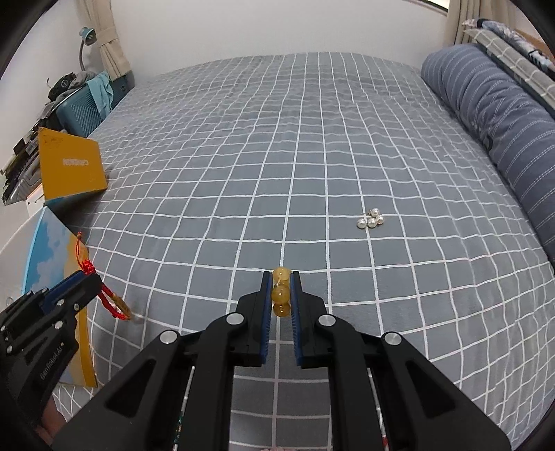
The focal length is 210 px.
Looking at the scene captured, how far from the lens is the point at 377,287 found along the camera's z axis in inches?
7.95

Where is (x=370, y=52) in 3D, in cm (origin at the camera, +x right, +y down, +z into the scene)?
(39.7, -79.6, 67.4)

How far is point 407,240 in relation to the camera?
0.760 feet

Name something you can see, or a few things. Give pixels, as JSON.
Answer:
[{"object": "striped bolster", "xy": [502, 121]}, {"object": "yellow amber bead bracelet", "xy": [281, 292]}]

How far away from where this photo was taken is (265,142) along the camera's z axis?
15.15 inches

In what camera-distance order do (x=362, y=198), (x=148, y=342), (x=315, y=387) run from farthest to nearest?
(x=362, y=198) → (x=148, y=342) → (x=315, y=387)

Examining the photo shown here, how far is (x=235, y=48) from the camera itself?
72.8cm

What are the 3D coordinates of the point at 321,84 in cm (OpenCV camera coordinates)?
(12.4, -46.4, 58.2)

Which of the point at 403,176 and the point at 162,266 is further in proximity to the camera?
the point at 403,176

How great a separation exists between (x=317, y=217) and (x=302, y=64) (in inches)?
28.63

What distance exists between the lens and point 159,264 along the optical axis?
233mm

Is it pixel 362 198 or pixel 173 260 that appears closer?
pixel 173 260

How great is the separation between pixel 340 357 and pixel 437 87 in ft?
2.971

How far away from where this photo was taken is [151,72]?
2.586ft

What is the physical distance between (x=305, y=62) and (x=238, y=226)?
771 mm

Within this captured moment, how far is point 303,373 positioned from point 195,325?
0.114 m

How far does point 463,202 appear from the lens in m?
0.263

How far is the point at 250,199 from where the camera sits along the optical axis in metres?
0.291
